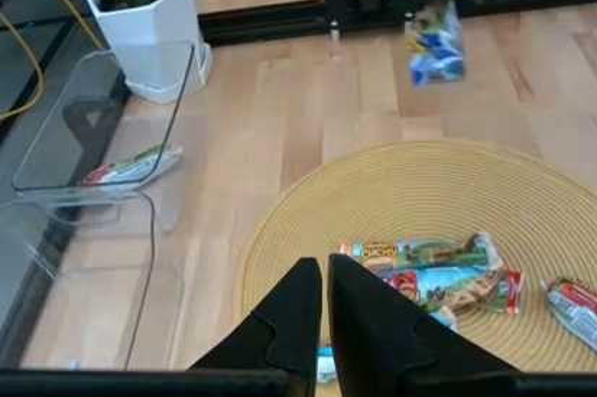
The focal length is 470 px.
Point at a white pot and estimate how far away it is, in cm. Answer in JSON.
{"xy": [140, 31], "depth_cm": 59.5}
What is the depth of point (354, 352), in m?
0.09
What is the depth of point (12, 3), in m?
3.37
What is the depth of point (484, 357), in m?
0.06
